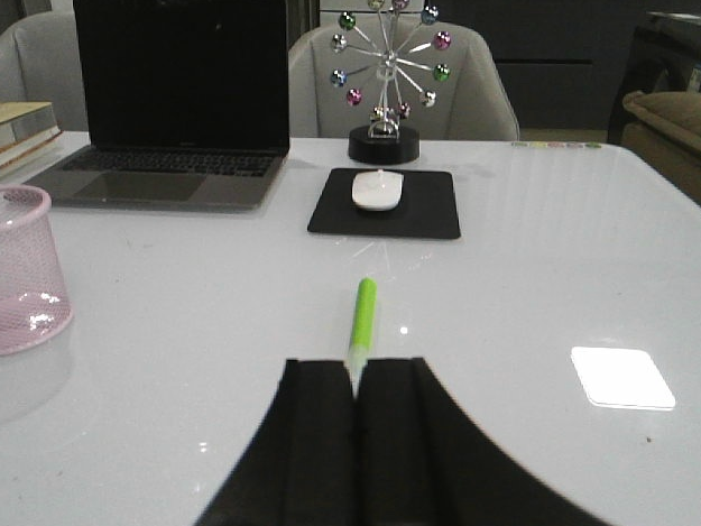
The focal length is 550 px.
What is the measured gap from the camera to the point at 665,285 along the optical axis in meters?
0.500

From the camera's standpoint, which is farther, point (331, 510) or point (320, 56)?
point (320, 56)

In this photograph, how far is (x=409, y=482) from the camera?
0.084 m

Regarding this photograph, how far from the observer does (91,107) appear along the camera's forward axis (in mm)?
811

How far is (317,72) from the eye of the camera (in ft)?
3.379

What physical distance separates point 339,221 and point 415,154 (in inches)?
9.81

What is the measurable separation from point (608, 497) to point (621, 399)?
8.5 cm

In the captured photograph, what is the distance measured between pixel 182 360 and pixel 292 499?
344 mm

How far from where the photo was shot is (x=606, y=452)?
13.02 inches

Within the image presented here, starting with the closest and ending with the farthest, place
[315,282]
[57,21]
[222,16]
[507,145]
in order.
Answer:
1. [315,282]
2. [222,16]
3. [507,145]
4. [57,21]

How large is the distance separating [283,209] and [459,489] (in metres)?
0.582

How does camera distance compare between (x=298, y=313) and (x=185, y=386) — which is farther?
(x=298, y=313)

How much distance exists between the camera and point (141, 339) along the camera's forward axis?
0.423m

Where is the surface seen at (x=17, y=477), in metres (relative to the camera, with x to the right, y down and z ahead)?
(-0.186, 0.120, 0.312)

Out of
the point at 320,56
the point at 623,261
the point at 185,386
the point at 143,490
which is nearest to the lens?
the point at 143,490

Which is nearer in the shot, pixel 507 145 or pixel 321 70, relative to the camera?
pixel 507 145

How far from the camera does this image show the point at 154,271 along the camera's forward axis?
0.513 meters

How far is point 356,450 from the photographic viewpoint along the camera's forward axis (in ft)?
0.306

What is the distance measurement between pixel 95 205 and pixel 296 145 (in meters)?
0.330

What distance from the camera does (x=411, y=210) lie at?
0.636m

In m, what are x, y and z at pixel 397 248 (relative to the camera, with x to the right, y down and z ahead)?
(0.048, -0.015, 0.557)

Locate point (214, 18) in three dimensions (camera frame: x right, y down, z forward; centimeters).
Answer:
(-18.7, -33.6, 75.7)

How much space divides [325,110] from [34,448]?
2.726 feet
